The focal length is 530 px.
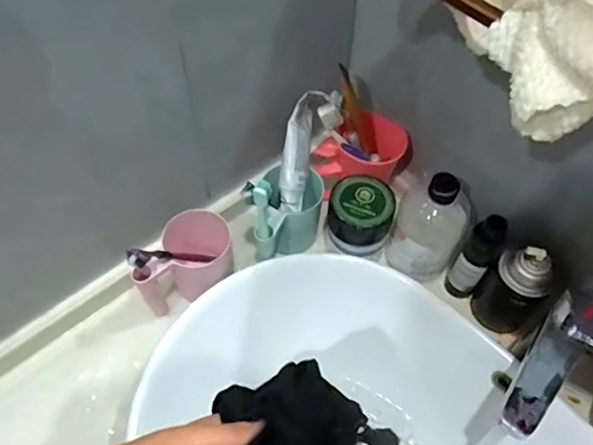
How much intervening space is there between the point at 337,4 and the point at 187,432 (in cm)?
45.7

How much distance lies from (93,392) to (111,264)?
144 mm

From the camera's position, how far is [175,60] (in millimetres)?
515

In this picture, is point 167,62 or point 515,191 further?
point 515,191

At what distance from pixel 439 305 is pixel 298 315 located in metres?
0.162

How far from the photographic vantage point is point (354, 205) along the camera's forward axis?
609 millimetres

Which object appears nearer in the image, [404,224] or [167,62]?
[167,62]

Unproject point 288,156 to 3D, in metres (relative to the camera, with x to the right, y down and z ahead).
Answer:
(-0.009, -0.077, 0.616)

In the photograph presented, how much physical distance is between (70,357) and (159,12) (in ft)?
1.279

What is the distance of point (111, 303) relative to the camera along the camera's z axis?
0.643 metres

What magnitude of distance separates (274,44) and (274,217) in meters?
0.189

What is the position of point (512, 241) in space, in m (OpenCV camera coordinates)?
(0.241, 0.021, 0.594)

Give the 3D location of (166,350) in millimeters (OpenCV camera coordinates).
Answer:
(-137, 135, 562)

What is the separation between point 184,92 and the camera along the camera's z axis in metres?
0.546

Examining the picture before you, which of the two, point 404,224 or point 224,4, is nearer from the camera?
point 224,4

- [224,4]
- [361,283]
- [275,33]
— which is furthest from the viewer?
[361,283]

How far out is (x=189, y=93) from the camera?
0.550 m

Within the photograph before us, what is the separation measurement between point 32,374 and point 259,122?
0.385 metres

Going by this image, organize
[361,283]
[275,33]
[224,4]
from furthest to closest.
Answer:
1. [361,283]
2. [275,33]
3. [224,4]

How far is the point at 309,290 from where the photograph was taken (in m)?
0.620

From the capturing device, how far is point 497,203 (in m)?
0.597

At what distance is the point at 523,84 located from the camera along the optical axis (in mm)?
324

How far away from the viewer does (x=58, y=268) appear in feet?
1.939
